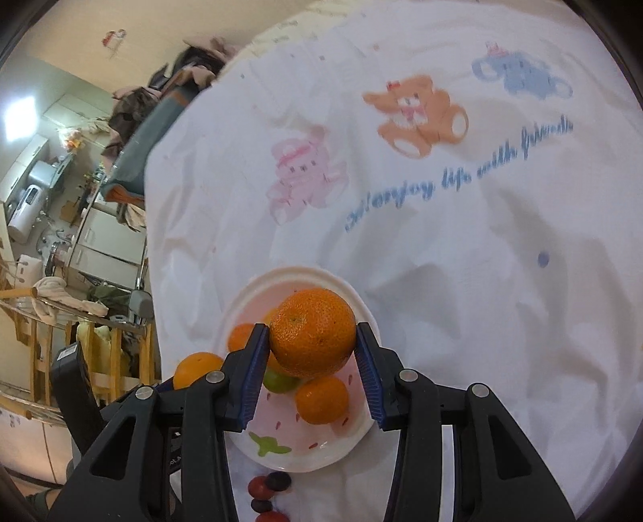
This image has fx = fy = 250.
What distance is the tangerine at pixel (312, 333) from the camera at, in meters? No need to be exact. Number only. 0.11
Which of these is closer to the viewer: pixel (250, 308) or the plate at pixel (354, 438)? plate at pixel (354, 438)
the depth at pixel (212, 325), in meters? No need to be exact. Number only. 0.29
Tell me: pixel (521, 237) or pixel (168, 227), which is nearer the camera? pixel (521, 237)
